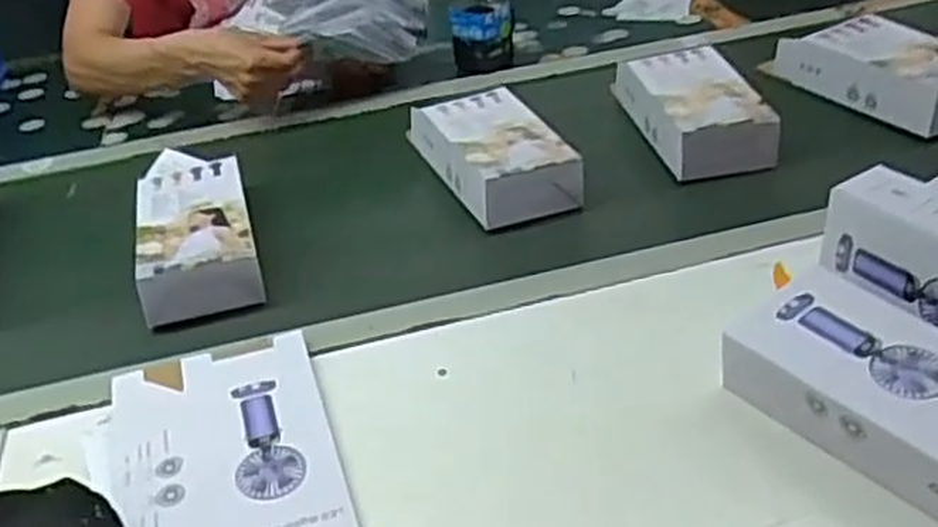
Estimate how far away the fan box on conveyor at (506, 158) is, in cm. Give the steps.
Edges: (411, 108), (582, 205)
Actual span ≈ 19.1 cm
Apparent span = √((582 − 411)² + (205 − 108)²) = 197 px
Focal length ≈ 910 px
Depth = focal length × actual span / apparent span = 910 × 19.1 / 197 = 88.2 cm
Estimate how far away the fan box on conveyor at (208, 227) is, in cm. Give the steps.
Edges: (170, 148), (170, 325)
Actual span ≈ 16.0 cm
Apparent span = 325 − 148 = 177 px
Depth = focal length × actual span / apparent span = 910 × 16.0 / 177 = 82.3 cm
